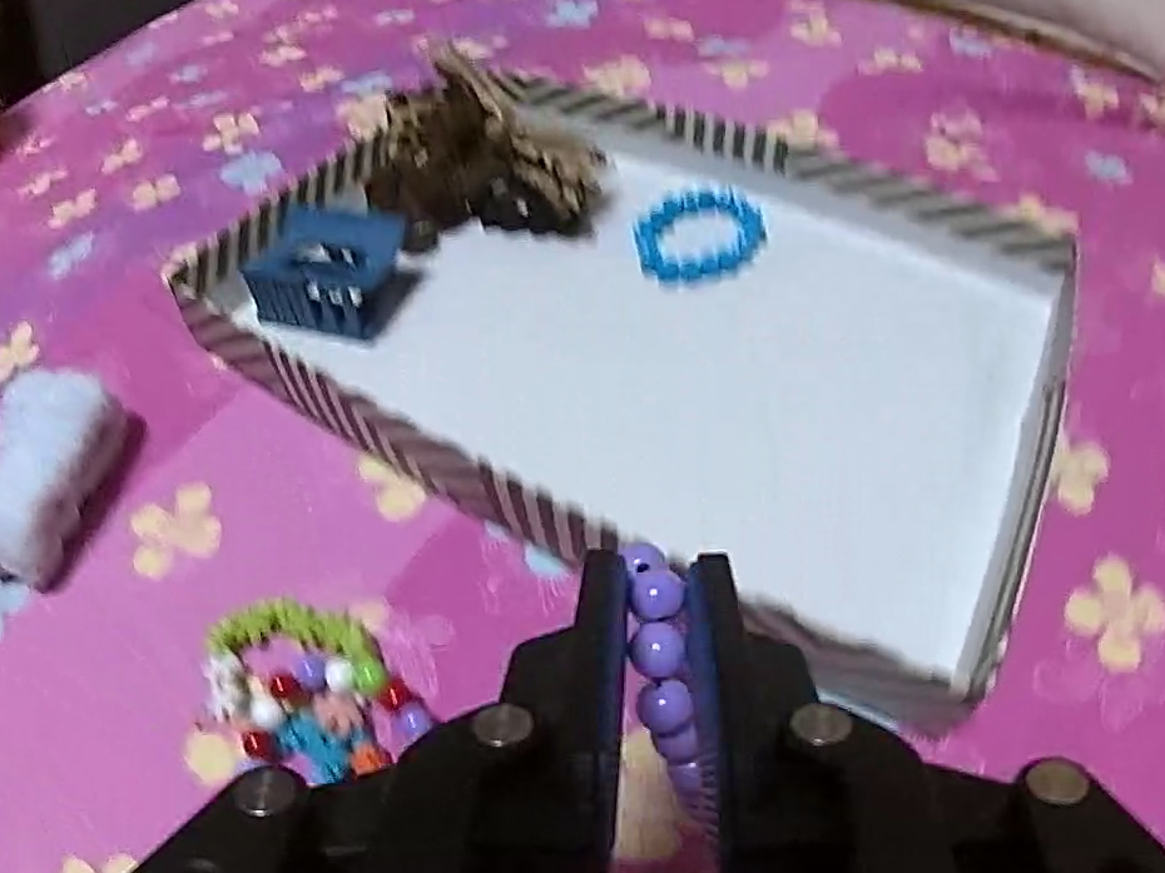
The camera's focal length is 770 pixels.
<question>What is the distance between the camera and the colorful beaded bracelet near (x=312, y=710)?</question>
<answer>roughly 18.7 cm</answer>
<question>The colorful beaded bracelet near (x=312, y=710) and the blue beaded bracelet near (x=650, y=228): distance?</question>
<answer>roughly 25.0 cm</answer>
